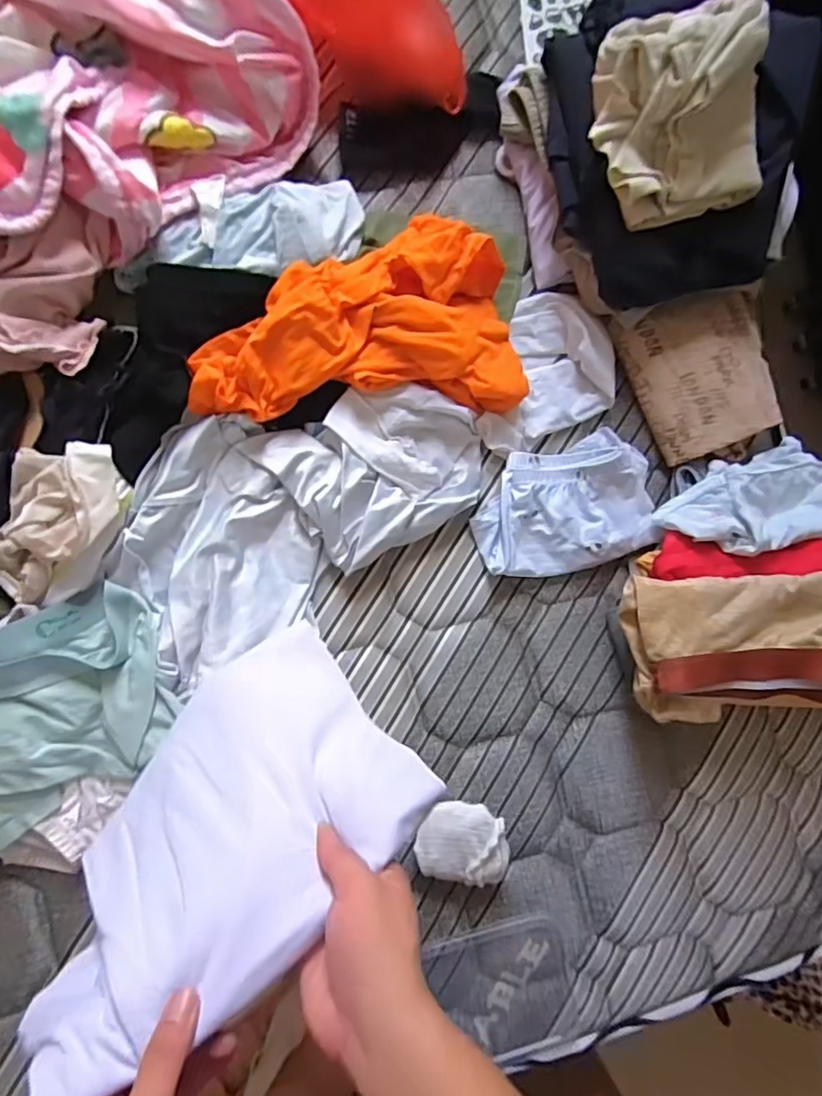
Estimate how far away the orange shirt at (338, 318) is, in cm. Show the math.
Opposite edges: (188, 367), (518, 356)
True size ≈ 30.8 cm
Size in pixels = sqrt((518 - 188)^2 + (367 - 356)^2) = 330 px
Focal length ≈ 580 px
Depth = focal length * true size / size in pixels = 580 * 30.8 / 330 = 54.1 cm
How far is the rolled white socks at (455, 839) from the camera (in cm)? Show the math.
Opposite edges: (412, 849), (510, 849)
True size ≈ 9.3 cm
Size in pixels = 510 - 412 = 98 px
Depth = focal length * true size / size in pixels = 580 * 9.3 / 98 = 55.0 cm
